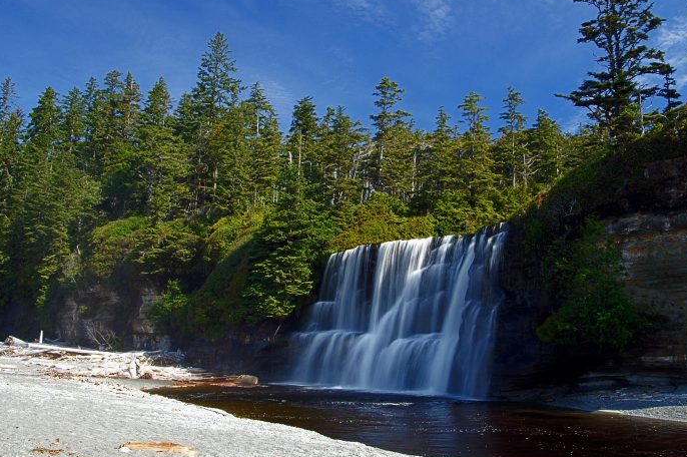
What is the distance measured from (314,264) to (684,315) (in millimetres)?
21691

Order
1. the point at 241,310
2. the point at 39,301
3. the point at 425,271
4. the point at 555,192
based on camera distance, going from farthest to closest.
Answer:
the point at 39,301 > the point at 241,310 > the point at 425,271 > the point at 555,192

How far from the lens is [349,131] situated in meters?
50.1

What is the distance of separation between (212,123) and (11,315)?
27.0m

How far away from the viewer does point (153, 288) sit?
140 ft

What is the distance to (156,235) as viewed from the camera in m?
42.9

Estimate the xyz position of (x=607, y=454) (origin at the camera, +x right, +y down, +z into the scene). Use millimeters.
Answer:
(5321, 4550, 11022)

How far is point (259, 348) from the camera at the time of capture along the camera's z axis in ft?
112

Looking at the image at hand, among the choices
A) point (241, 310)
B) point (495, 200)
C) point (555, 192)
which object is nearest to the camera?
point (555, 192)

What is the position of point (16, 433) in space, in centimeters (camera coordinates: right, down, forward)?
(-539, 338, 956)

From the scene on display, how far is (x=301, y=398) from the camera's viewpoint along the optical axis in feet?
72.4

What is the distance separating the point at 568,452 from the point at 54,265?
4925cm

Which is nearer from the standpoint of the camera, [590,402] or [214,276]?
[590,402]

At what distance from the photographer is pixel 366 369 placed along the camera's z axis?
90.5 ft

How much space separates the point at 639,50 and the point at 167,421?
100 feet

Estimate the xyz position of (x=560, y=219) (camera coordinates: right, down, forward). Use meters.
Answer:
(9.10, -0.36, 22.78)

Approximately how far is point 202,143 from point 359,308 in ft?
94.7

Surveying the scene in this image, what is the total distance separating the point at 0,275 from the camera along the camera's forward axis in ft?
180

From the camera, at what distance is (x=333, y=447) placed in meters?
10.6

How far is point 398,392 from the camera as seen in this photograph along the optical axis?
80.2 ft

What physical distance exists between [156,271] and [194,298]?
16.2ft

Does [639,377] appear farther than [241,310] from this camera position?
No

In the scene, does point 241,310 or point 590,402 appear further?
point 241,310
